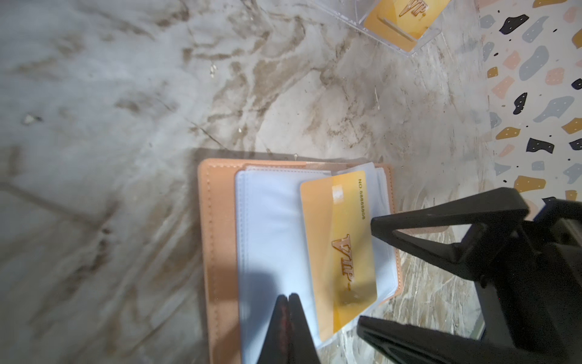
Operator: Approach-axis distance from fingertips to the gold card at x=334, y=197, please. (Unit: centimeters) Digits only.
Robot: 4.6
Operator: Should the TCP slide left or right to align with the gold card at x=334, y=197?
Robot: right
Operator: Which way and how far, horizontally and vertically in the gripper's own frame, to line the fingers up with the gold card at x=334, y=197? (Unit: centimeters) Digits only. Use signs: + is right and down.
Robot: 2.8, -2.8
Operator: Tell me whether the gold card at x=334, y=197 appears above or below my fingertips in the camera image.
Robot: above
